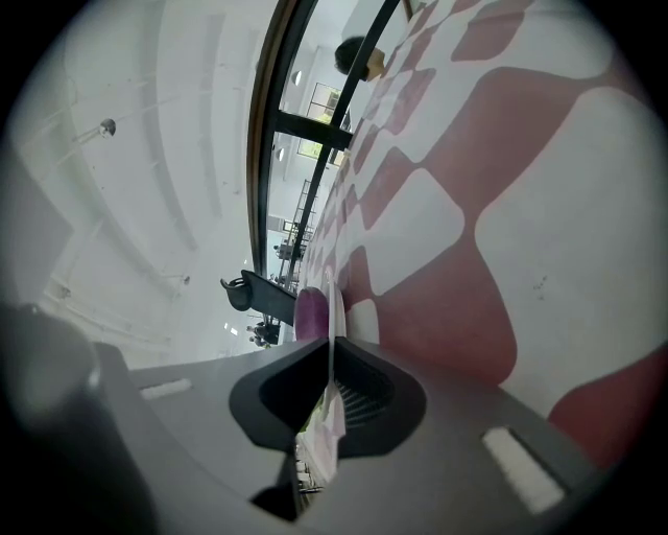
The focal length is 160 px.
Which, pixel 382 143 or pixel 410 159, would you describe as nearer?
pixel 410 159

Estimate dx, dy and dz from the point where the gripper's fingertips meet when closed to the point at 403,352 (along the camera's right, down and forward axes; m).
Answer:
(0.053, 0.005, -0.015)

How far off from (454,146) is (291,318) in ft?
3.788

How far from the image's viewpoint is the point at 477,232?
2.38 inches

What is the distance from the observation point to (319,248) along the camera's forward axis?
17.87 inches

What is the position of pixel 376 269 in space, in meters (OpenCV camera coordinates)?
(0.040, 0.004, 0.147)

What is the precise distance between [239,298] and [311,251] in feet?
2.360

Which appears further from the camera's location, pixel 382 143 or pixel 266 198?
pixel 266 198

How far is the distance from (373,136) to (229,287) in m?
1.039

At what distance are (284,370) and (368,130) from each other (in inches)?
14.14

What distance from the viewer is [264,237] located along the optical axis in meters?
0.764

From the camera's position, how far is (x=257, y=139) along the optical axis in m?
0.383

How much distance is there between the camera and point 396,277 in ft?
0.384

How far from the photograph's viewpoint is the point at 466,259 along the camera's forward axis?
2.57 inches

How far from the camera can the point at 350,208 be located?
25.9 cm

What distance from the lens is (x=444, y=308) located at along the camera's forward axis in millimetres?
72

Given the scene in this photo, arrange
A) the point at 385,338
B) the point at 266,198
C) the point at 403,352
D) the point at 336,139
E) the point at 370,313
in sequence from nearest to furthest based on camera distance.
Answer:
the point at 403,352
the point at 385,338
the point at 370,313
the point at 336,139
the point at 266,198

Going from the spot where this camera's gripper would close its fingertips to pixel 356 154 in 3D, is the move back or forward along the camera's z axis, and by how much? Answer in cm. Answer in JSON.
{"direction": "forward", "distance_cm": 18.1}

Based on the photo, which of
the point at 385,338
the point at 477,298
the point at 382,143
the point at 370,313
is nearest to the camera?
the point at 477,298

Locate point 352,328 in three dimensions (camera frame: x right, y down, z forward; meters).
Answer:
(0.020, 0.071, 0.167)

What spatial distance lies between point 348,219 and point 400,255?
0.161 metres

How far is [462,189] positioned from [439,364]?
96mm

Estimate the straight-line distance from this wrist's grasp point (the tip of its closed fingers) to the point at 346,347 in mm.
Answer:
22

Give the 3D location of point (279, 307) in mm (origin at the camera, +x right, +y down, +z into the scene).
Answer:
(-365, 286, 992)

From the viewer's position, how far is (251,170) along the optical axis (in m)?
0.468

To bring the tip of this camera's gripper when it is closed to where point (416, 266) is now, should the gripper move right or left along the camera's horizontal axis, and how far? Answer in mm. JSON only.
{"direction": "right", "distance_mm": 62}

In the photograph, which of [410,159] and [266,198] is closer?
[410,159]
